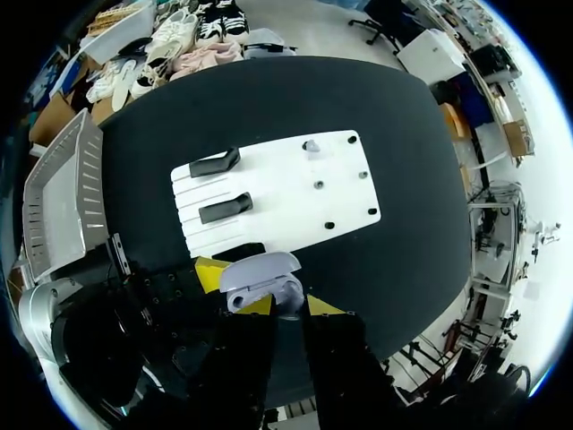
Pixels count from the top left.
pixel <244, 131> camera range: 24.9 centimetres.
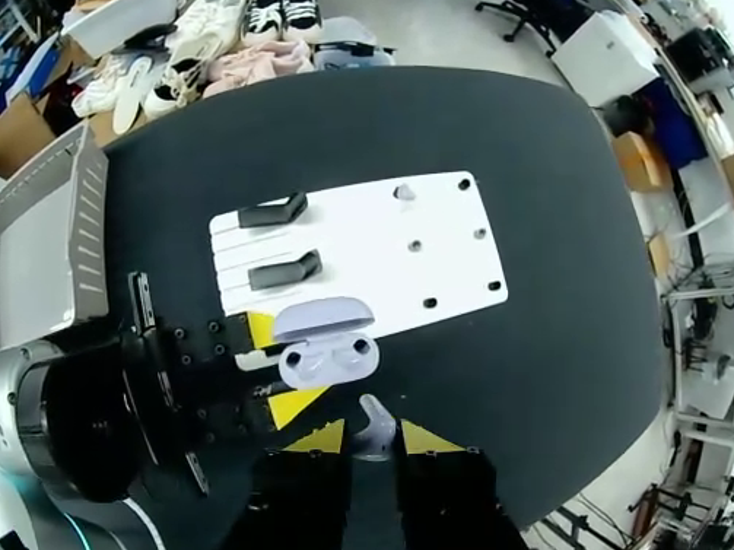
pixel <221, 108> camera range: 31.9 centimetres.
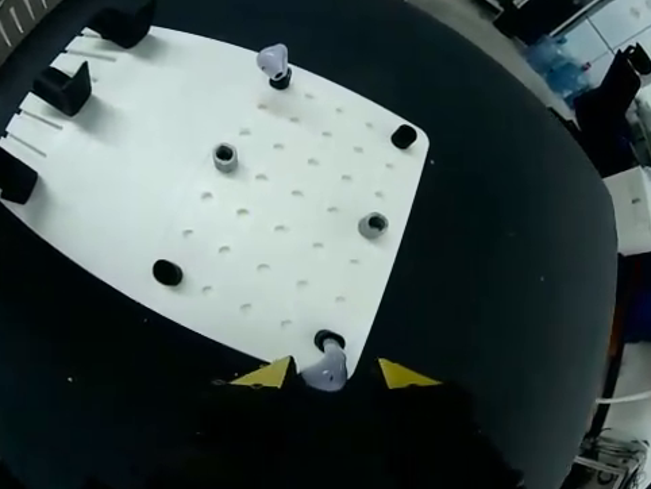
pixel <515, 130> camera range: 21.2 centimetres.
